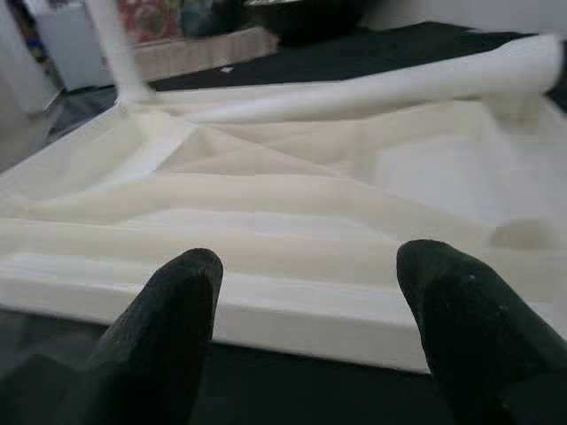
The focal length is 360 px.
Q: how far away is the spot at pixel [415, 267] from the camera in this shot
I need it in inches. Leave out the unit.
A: 3.6
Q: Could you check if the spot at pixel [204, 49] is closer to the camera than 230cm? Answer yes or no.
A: yes
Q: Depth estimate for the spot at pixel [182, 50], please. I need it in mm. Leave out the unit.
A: 1014
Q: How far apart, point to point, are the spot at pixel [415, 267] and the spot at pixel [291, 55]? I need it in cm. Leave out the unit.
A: 73.8
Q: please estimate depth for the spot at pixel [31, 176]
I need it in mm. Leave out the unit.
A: 303
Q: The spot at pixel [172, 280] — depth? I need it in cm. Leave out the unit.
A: 7.7
